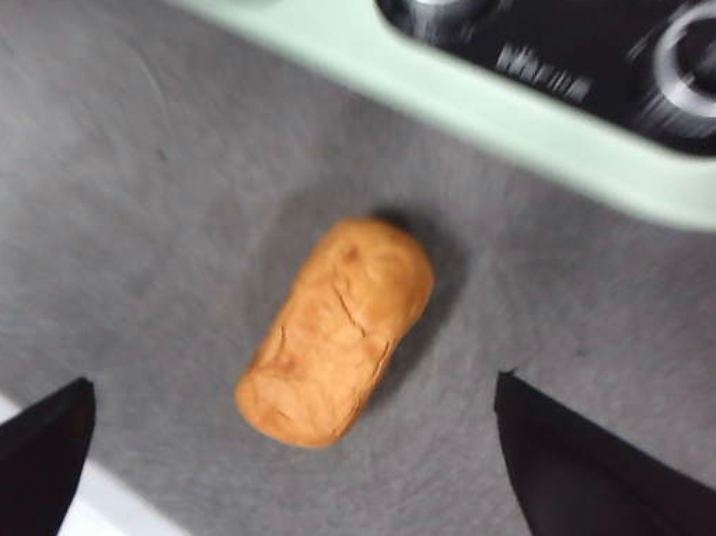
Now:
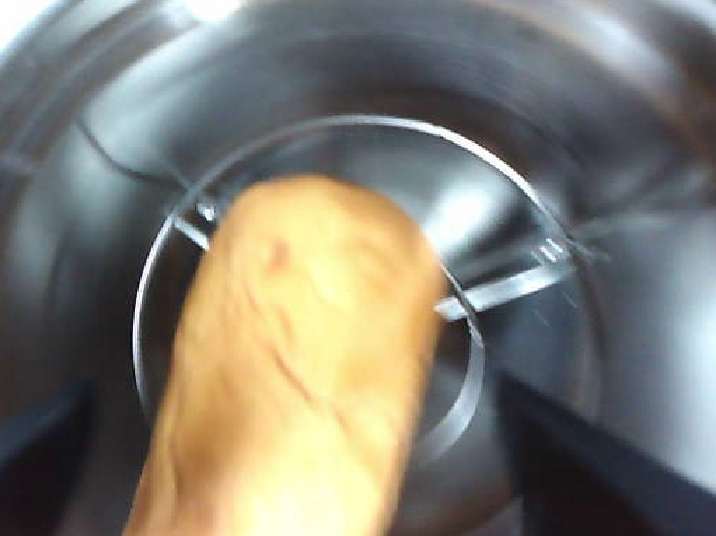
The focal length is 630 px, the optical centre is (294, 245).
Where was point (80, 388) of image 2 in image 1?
on the gripper
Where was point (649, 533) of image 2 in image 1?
on the gripper
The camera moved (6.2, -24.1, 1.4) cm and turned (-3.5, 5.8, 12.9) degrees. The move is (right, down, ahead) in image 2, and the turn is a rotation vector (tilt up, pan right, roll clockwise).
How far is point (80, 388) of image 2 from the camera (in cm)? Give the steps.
Same point in image 1: it moves with the camera, so can't triangulate
Depth by eye ~ 11.8 cm
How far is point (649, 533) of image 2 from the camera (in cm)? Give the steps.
Same point in image 1: it moves with the camera, so can't triangulate
Depth by eye ~ 7.8 cm
